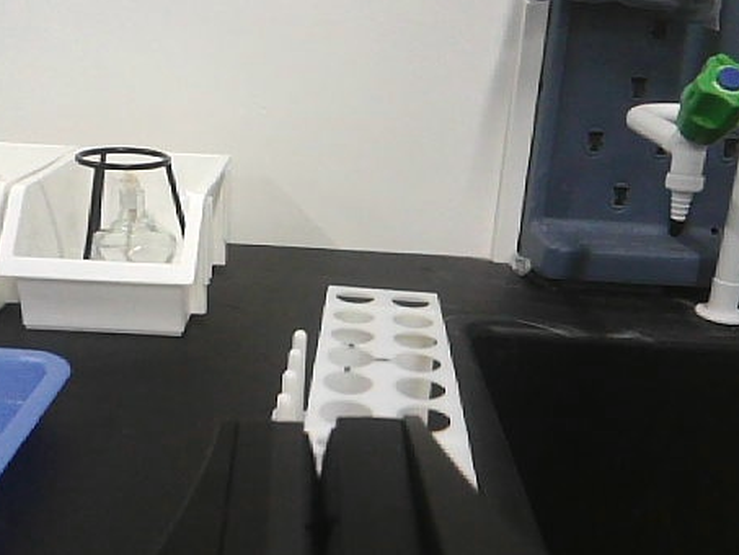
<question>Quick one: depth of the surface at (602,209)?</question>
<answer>Approximately 87.6 cm</answer>
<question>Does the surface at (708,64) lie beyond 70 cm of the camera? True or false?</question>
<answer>False</answer>
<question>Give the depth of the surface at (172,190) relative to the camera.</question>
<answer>Approximately 71.8 cm</answer>
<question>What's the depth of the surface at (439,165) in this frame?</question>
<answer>Approximately 88.5 cm</answer>
